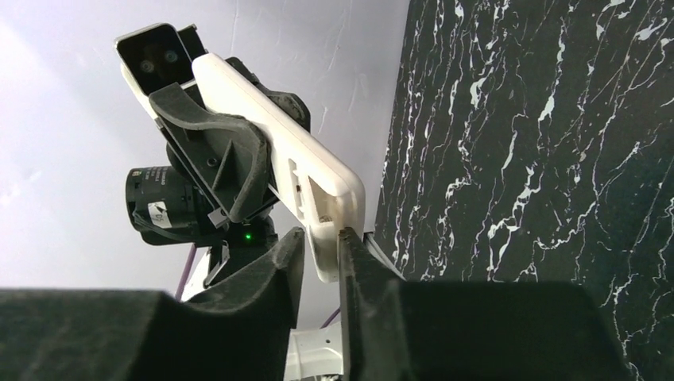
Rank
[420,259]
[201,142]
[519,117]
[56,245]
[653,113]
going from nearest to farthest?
[201,142]
[653,113]
[519,117]
[420,259]
[56,245]

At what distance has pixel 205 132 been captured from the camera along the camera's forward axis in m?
0.211

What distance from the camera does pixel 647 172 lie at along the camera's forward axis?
27.9 centimetres

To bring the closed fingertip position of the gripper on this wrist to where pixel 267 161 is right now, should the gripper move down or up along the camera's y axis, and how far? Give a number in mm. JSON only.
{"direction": "up", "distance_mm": 33}

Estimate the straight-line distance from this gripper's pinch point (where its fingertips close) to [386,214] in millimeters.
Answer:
609

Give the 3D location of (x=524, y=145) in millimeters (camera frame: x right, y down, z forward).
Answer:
(217, -56, 398)

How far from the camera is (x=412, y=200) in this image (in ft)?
2.108

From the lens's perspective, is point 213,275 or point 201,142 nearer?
point 201,142

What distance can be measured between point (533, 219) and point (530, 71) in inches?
6.65

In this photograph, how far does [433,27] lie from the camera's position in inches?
22.88

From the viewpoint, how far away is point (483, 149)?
463mm

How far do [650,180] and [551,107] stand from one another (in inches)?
4.81

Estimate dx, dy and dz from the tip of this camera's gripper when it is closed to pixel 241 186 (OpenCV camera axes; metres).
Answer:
(-0.050, -0.022, 0.059)

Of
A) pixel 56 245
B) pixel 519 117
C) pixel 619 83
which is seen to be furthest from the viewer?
pixel 56 245

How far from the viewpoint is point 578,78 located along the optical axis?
33.7 cm

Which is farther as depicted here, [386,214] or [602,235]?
[386,214]

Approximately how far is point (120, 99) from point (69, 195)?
0.687 feet

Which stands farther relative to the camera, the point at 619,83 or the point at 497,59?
the point at 497,59

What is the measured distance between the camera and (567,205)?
1.133 feet

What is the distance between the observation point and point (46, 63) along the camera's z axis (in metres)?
0.562

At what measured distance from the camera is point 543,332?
31mm

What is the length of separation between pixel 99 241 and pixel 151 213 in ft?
1.716

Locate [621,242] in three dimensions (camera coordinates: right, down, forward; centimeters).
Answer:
(24.7, 4.2, 29.6)

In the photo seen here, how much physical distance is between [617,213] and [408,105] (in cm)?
42.0

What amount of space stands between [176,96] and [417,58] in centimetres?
51.8

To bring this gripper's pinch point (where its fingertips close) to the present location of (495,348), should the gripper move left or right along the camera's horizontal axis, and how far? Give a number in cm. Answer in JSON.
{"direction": "right", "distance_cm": 2.2}

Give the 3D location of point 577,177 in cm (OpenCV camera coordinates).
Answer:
(23.6, -1.6, 33.6)
